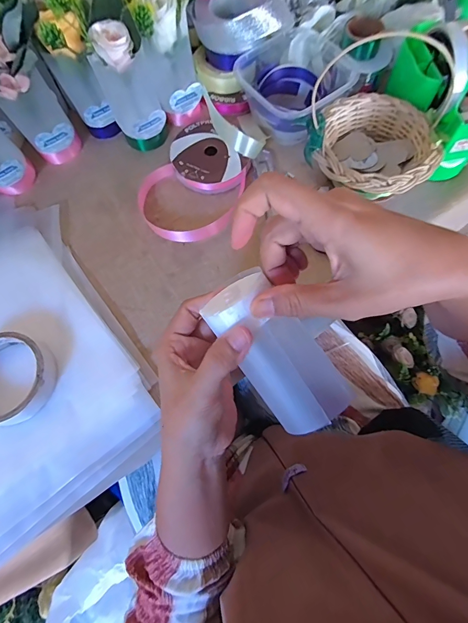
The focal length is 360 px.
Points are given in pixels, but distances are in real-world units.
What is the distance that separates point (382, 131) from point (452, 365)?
28.1 cm

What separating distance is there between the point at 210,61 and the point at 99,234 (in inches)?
10.12

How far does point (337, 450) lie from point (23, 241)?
420mm

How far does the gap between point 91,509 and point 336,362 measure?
59.4 cm

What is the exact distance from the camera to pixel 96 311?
378 mm

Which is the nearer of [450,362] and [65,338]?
[450,362]

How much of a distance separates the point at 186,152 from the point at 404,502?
0.41 m

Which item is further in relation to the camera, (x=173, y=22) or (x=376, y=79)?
(x=376, y=79)

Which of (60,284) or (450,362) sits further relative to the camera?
(60,284)

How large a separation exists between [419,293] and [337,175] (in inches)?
8.54

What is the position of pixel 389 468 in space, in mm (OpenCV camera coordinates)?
(142, 143, 326)

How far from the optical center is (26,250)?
1.332ft

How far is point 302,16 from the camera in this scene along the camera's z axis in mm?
423

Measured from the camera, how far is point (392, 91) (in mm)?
435

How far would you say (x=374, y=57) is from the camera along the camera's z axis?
1.388 feet

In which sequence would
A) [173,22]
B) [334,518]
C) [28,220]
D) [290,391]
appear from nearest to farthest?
1. [290,391]
2. [334,518]
3. [173,22]
4. [28,220]

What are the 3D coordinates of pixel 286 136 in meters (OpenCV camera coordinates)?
(0.066, -0.218, 0.446)

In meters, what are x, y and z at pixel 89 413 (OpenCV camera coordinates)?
(-0.137, 0.097, 0.340)

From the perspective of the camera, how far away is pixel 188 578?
277 millimetres

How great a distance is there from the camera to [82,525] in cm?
68.0

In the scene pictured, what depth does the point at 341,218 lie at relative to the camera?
18.7cm

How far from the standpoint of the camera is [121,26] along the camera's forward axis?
340mm

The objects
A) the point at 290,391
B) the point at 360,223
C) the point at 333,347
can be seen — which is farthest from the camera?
the point at 333,347
